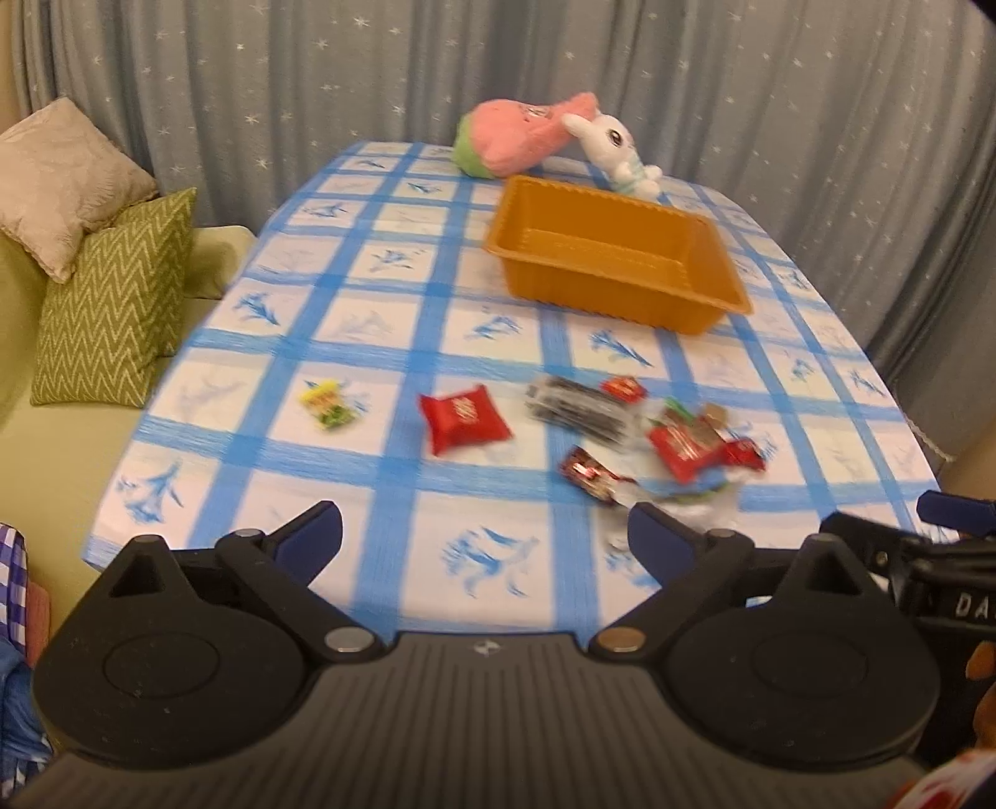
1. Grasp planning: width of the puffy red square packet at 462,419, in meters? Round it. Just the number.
0.04
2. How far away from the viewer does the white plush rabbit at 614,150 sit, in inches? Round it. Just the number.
24
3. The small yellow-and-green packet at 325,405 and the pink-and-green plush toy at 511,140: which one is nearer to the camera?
small yellow-and-green packet
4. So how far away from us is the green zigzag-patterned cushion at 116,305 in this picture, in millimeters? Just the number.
658
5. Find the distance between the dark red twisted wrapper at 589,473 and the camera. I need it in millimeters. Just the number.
306
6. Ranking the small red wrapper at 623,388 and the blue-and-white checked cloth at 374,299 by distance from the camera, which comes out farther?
blue-and-white checked cloth
